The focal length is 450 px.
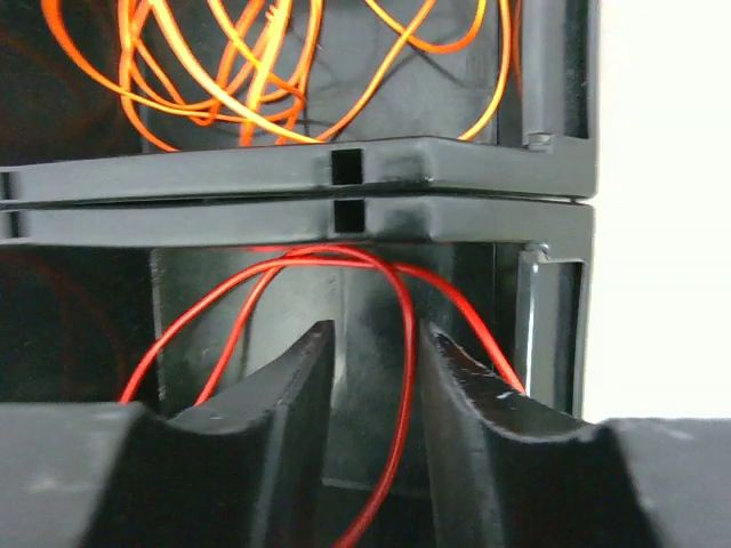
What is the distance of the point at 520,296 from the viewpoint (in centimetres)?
11.5

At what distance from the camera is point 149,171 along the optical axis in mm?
99

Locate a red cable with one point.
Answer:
(410,343)

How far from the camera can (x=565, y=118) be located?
112 mm

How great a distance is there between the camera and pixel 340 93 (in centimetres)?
16.4

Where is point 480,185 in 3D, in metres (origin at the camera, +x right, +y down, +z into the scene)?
(0.023, -0.019, 0.093)

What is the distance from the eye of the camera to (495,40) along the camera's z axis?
0.149m

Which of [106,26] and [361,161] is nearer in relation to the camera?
[361,161]

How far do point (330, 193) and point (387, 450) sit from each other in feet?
0.390

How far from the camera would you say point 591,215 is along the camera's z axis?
0.115m

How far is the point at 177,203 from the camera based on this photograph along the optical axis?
101 millimetres

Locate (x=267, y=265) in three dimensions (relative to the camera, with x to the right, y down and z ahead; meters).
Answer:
(-0.041, -0.004, 0.177)

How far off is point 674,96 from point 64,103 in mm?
206

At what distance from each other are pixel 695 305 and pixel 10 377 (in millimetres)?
218

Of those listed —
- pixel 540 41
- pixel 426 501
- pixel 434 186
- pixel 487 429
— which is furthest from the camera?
pixel 426 501

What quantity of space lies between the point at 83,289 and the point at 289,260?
7.5 cm

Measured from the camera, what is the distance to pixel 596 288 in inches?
5.93

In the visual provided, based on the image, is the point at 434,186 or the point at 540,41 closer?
the point at 434,186
